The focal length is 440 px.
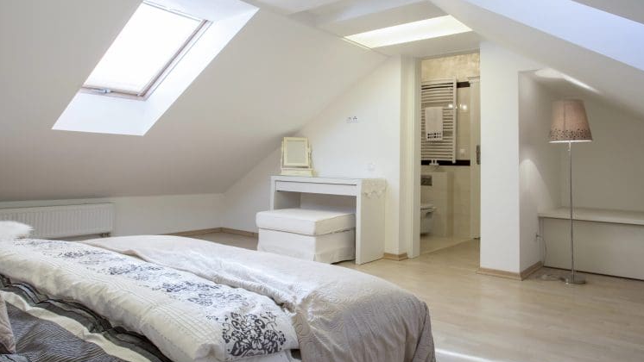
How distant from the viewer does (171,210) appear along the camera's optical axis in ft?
19.5

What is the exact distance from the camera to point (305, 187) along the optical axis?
4.95m

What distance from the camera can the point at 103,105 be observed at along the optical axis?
4320 millimetres

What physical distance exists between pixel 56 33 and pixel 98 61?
38cm

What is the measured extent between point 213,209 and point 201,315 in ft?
17.4

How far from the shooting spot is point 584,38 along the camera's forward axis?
1963 mm

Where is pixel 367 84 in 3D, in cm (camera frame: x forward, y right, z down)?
(504, 53, -111)

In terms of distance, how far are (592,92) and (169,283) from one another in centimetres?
405

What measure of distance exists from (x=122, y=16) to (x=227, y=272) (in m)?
2.16

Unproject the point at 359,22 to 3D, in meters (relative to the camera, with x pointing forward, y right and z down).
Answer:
(3.95, 0.34, -1.44)

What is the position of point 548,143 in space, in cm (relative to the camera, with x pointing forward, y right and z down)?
(467, 246, -41)

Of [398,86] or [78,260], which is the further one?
[398,86]

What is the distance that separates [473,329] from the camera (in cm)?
274

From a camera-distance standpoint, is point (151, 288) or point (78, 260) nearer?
point (151, 288)

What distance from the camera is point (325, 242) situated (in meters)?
4.43

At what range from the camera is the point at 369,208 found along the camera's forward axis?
463 cm

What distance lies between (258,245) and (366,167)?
1476 millimetres

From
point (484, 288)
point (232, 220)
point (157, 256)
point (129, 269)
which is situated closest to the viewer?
point (129, 269)

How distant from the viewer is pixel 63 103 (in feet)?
12.0

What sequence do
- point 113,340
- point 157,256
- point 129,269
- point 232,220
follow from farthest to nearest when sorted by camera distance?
1. point 232,220
2. point 157,256
3. point 129,269
4. point 113,340

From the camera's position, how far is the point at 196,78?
405cm

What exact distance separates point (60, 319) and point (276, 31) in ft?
9.99

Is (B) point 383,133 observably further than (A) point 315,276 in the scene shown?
Yes
